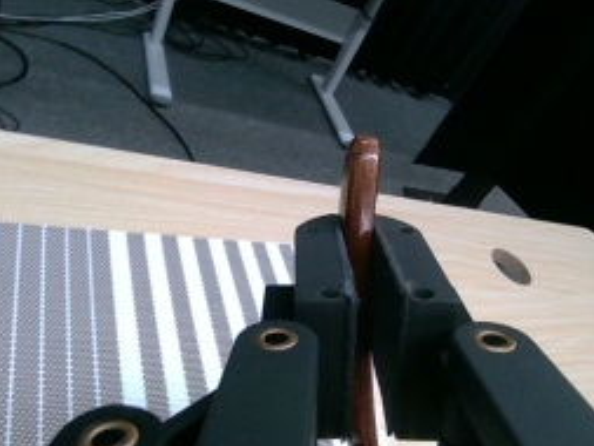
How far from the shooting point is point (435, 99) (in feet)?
9.437

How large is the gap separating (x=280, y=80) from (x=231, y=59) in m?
0.223

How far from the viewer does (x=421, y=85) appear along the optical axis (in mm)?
2755

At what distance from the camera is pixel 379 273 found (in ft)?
0.308

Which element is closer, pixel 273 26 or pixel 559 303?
pixel 559 303

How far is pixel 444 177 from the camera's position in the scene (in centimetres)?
218.8

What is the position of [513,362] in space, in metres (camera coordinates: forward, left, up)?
(0.064, -0.027, -0.018)

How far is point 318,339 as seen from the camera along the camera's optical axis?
71 mm

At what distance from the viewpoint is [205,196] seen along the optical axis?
0.400 m

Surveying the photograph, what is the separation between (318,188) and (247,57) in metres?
1.893

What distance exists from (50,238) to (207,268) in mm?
99

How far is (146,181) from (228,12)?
2.094 m

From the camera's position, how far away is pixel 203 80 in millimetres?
1908

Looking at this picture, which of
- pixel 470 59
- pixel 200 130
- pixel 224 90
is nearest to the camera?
pixel 200 130

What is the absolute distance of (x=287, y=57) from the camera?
2.405 meters

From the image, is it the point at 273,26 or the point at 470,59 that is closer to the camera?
the point at 273,26

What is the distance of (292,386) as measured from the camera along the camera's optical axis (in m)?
0.061

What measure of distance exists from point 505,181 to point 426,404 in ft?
6.236

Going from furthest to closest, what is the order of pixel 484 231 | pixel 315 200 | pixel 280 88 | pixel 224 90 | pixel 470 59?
1. pixel 470 59
2. pixel 280 88
3. pixel 224 90
4. pixel 484 231
5. pixel 315 200

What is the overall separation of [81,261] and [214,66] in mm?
1841

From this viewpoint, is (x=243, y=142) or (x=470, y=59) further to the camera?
(x=470, y=59)

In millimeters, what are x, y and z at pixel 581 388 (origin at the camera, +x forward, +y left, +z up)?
(432, -245, -143)

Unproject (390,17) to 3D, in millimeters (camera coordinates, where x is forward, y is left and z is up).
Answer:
(2418, -449, 982)
